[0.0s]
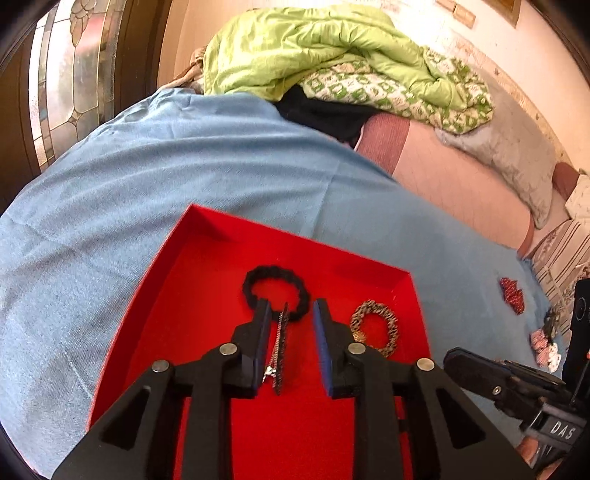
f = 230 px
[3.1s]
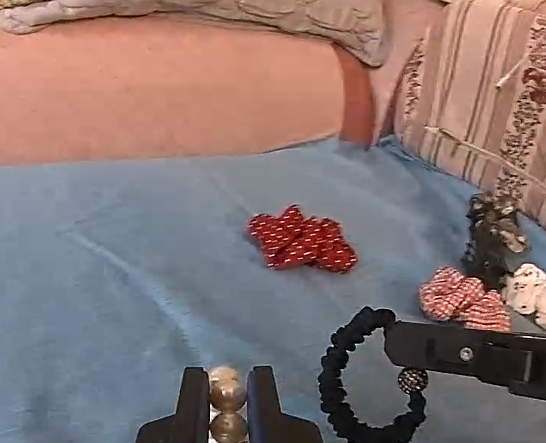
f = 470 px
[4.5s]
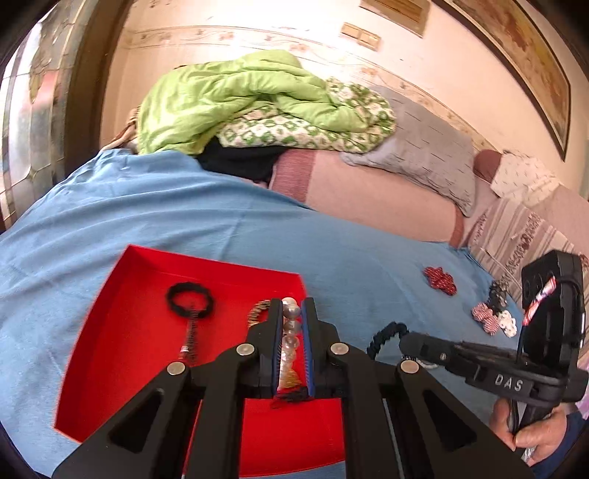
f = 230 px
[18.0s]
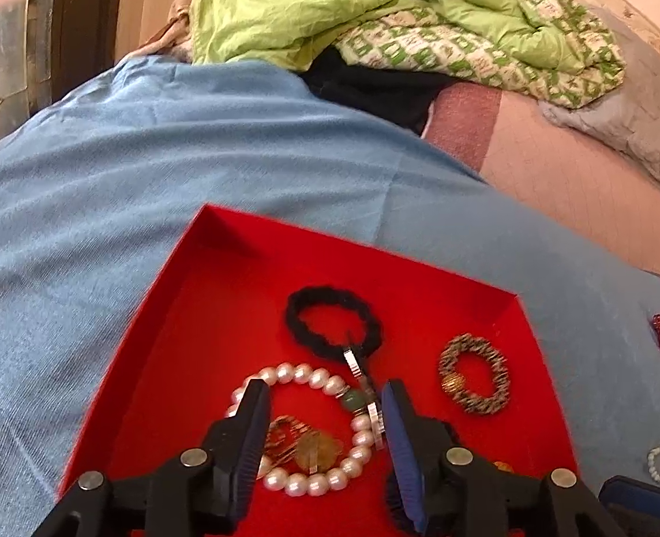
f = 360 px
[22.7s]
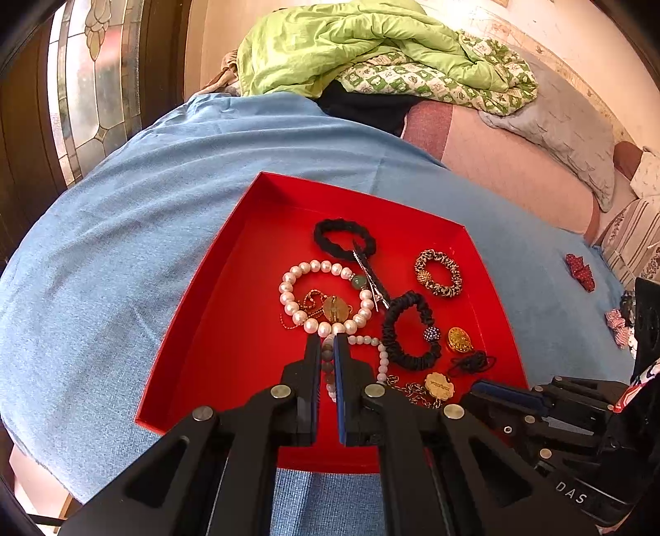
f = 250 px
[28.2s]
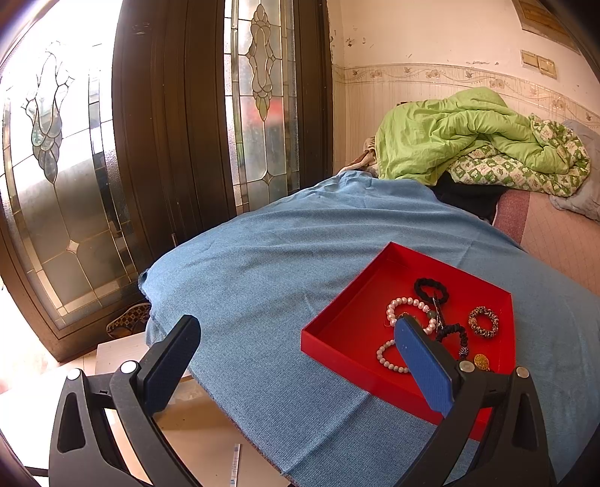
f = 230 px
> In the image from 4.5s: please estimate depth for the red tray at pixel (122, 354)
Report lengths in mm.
151
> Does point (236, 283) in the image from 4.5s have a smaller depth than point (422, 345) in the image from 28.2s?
No.
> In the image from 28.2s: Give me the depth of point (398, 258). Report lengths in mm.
362
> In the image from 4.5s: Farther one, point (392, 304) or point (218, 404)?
point (392, 304)
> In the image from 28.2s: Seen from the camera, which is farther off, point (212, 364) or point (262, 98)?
point (262, 98)
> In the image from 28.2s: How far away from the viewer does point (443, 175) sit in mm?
637
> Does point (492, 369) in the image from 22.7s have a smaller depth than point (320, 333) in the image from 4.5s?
No.
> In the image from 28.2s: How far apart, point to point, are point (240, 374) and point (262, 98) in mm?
973
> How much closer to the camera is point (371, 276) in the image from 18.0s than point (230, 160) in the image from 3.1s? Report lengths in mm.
402
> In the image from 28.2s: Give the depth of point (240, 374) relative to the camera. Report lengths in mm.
216
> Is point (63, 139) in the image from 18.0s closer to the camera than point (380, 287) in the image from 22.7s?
No.
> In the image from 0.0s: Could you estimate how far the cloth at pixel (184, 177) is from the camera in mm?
249
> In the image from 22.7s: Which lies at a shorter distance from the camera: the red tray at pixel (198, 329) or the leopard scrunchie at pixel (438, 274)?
red tray
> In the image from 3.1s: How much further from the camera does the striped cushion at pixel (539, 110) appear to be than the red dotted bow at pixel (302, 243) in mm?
218
